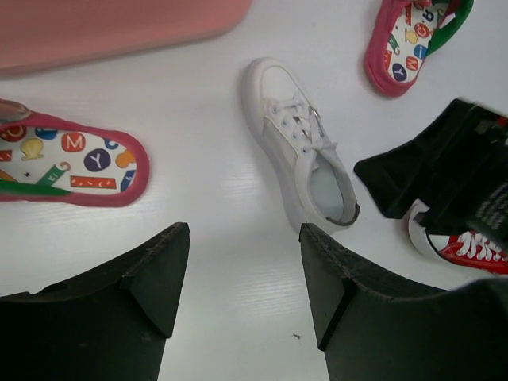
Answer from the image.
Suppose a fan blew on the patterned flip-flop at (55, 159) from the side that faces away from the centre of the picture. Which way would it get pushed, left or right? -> Right.
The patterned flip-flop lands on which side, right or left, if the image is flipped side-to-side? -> Right.
